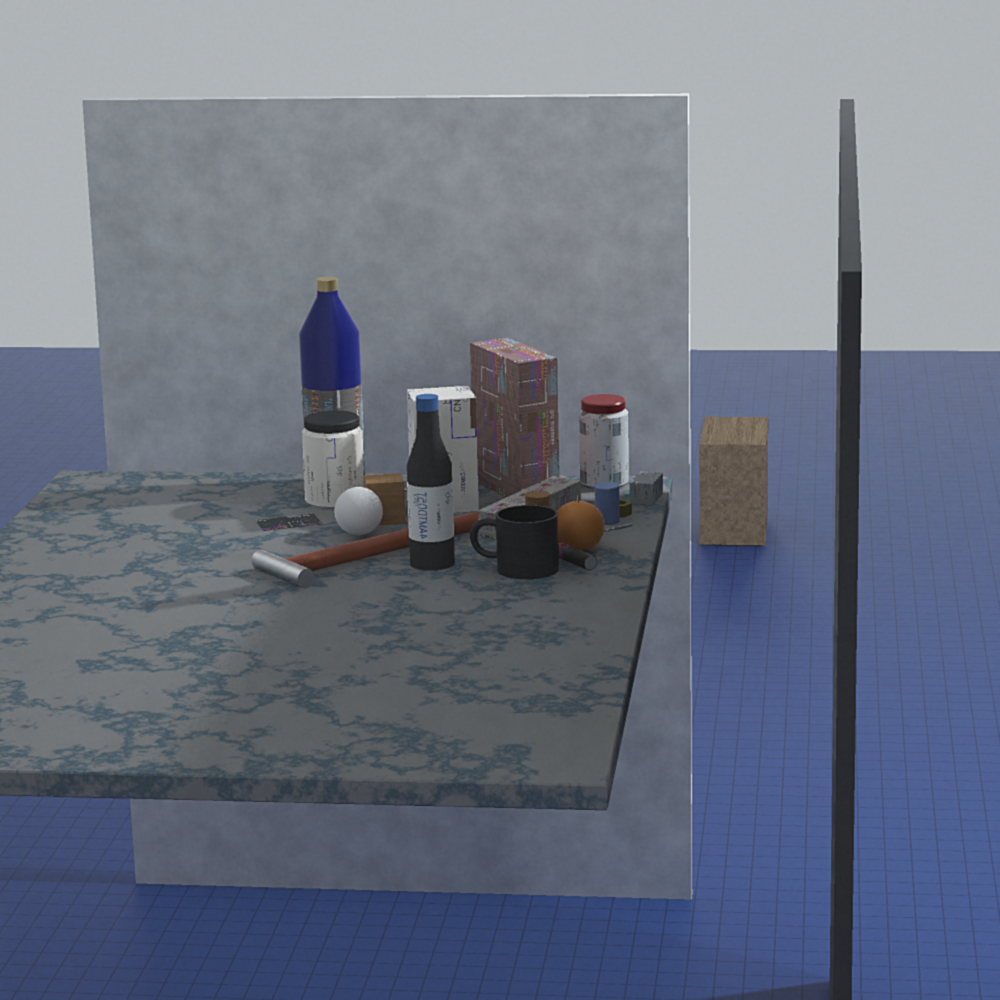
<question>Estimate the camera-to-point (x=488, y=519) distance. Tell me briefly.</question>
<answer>Roughly 11.6 feet from the viewpoint.</answer>
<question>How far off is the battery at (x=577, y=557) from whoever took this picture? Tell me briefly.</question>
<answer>Looks like 11.6 feet.</answer>
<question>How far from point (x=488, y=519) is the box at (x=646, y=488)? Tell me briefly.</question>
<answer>~1.2 feet</answer>
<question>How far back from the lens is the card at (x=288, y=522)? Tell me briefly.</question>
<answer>It's about 12.4 feet away.</answer>
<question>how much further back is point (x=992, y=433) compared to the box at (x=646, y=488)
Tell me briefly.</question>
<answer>About 11.3 feet further away.</answer>
